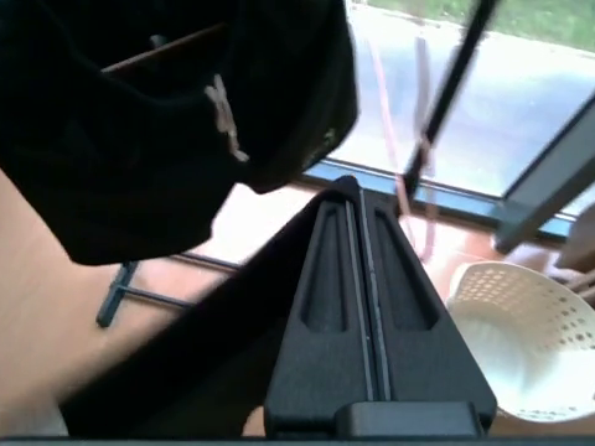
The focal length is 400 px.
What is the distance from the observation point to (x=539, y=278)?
1043mm

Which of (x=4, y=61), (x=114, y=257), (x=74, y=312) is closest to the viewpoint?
(x=4, y=61)

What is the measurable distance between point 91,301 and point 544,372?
55.02 inches

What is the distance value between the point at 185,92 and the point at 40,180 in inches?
7.66

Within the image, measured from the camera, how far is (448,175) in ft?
4.596

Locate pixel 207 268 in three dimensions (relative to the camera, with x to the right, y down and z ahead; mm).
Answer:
(-295, 150, 1357)

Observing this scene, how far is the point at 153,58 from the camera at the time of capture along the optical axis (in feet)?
1.465

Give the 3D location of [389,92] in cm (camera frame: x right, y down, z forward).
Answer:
(26.8, -37.8, 114.5)

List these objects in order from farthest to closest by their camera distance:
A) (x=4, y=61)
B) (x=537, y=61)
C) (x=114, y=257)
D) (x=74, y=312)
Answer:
1. (x=74, y=312)
2. (x=537, y=61)
3. (x=114, y=257)
4. (x=4, y=61)

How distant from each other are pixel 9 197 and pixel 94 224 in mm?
1110

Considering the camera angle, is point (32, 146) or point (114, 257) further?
point (114, 257)

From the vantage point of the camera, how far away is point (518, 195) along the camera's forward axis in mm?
1287

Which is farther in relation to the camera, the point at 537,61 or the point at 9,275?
the point at 9,275

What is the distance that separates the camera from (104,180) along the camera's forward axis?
1.642 ft

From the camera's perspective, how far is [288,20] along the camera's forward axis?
47.9 centimetres

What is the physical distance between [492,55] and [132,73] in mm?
869

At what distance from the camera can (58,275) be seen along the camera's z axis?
52.60 inches

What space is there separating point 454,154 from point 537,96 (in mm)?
324

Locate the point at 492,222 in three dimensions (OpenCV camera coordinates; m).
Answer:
(0.711, -0.002, 1.414)

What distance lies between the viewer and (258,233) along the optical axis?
1420mm

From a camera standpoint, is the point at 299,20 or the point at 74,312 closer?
the point at 299,20

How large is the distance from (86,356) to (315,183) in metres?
0.916

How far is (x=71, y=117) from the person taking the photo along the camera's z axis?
16.71 inches
